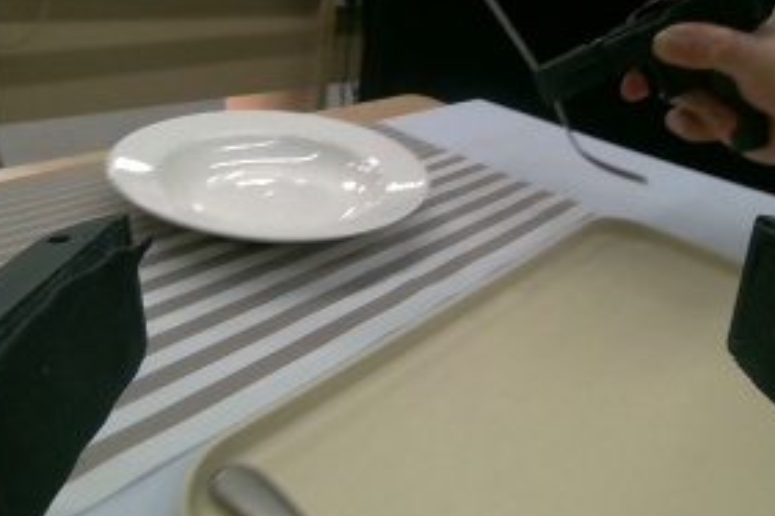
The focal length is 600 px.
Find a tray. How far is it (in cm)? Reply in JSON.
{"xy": [555, 426], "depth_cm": 26.6}
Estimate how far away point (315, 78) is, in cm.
209.1
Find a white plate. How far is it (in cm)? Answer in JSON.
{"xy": [268, 177], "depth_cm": 45.7}
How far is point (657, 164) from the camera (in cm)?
60.6
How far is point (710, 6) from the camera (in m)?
0.34
